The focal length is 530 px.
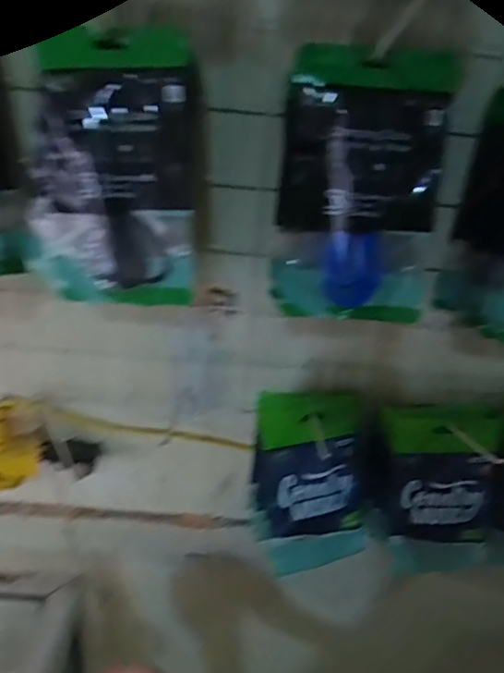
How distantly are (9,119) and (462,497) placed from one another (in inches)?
20.22

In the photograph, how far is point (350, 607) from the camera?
2.434 feet

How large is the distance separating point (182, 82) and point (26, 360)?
308 millimetres

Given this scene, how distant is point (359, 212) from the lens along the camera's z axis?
0.39m

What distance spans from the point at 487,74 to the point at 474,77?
12mm

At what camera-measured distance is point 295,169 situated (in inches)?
15.93

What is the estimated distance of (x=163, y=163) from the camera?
15.02 inches

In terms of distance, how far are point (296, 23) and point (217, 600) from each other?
69.5cm

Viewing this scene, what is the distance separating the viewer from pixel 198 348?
52.6 centimetres

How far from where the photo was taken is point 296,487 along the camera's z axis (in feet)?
1.57

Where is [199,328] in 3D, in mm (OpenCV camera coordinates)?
(-51, -8, 519)

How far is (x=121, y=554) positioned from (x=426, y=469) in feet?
1.35

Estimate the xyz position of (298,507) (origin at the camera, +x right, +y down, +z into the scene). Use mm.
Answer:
(42, 154, 475)

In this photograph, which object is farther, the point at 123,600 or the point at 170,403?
the point at 123,600

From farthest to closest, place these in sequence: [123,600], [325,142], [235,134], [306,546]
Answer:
[123,600]
[306,546]
[235,134]
[325,142]

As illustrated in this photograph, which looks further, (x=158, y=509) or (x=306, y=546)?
(x=158, y=509)

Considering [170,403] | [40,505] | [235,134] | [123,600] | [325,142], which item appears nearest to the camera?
[325,142]

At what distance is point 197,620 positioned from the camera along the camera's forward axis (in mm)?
740

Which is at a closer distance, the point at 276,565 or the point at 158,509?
the point at 276,565

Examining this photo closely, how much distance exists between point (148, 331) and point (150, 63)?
0.24m

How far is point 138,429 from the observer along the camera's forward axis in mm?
569

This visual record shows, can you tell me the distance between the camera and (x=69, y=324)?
0.51 m

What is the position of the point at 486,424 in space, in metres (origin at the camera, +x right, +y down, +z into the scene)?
(0.229, 0.086, 0.515)
